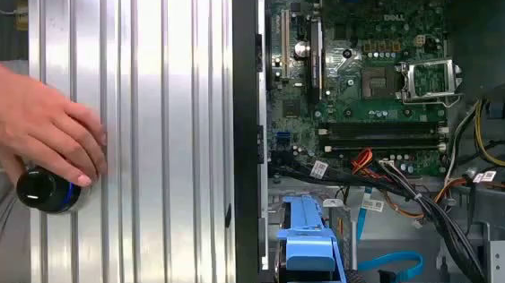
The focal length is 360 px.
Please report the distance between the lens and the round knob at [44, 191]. Somewhere near 40.4 cm.
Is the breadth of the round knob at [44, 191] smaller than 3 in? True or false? true
